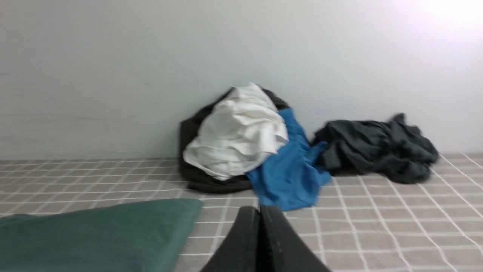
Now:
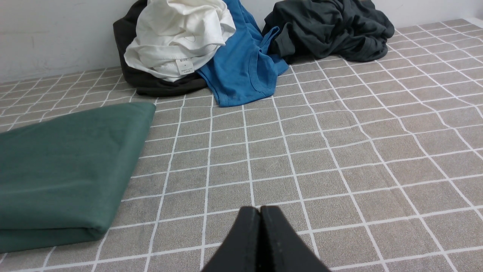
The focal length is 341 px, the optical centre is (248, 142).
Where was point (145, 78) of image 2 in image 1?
[198, 173]
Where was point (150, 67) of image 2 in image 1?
[205, 164]
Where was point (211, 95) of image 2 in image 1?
[255, 197]
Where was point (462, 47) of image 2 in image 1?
out of view
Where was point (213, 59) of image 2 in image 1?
[262, 165]
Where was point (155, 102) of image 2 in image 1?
[203, 197]
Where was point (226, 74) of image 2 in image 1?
[272, 180]
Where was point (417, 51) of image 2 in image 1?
[461, 179]
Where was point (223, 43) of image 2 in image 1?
[275, 152]
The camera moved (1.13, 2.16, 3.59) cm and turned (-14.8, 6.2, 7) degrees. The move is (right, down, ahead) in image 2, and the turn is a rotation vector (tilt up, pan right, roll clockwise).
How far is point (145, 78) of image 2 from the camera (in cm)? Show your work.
In image 1: (198, 173)
Lens distortion: small
Without the rotation = (198, 173) rotated by (14.8, -6.2, -7) degrees = (158, 93)
Shift in y = 93 - 78 = 15 px
Pixels from centre = 93 - 142 = -49 px
Depth = (focal length * move down - pixels from centre * move ahead) / shift = (341 * 2.16 - (-49) * 3.59) / 15 = (736.56 - (-175.91)) / 15 = 912.47 / 15 = 60.8 cm
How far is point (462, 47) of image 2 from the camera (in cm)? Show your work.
In image 1: out of view, so can't triangulate
Estimated depth ≈ 62.1 cm
